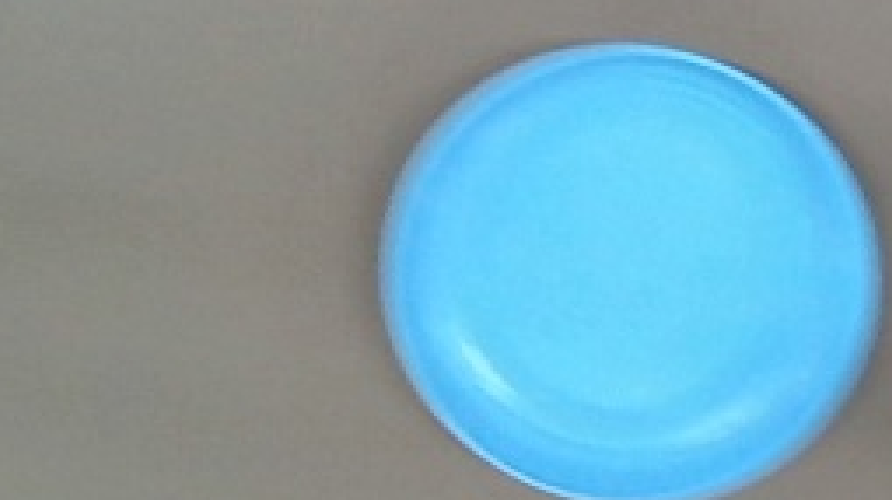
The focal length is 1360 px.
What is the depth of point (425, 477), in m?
0.608
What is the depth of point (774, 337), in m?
0.574
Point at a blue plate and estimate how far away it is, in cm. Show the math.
Location: (624, 246)
Edges: (383, 276), (879, 276)
Span in the image = 879 − 383 = 496 px
Actual span ≈ 20.5 cm
Depth = focal length × actual span / span in the image = 1360 × 20.5 / 496 = 56.2 cm
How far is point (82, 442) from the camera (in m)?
0.611
